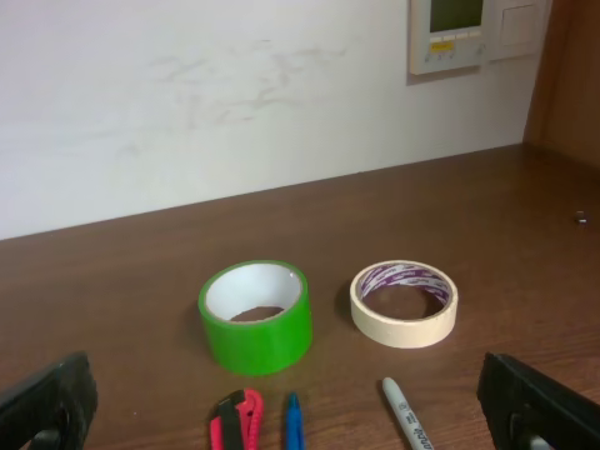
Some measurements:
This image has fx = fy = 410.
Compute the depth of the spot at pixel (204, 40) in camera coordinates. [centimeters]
About 52.3 cm
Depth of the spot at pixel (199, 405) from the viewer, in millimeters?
About 299 mm
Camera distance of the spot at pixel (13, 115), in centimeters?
About 51.0 cm
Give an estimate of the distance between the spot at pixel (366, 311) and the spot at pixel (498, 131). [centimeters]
About 51.2 cm
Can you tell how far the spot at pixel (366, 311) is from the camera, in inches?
About 13.2 in
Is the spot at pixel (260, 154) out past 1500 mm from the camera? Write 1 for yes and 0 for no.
0
